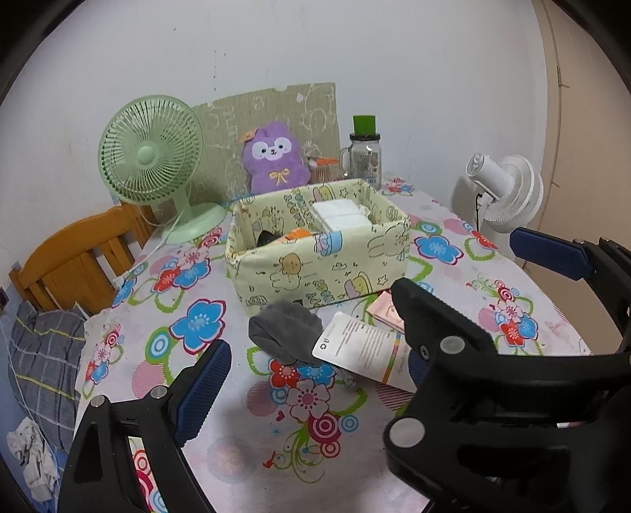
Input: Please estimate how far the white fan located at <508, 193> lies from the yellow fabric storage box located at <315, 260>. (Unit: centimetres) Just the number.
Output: 73.7
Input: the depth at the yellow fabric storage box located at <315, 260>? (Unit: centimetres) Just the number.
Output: 23.5
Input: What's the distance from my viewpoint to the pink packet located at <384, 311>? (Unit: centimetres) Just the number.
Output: 26.7
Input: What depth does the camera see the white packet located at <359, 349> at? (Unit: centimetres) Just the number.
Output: 22.1
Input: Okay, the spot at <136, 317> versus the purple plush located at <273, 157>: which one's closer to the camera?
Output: spot at <136, 317>
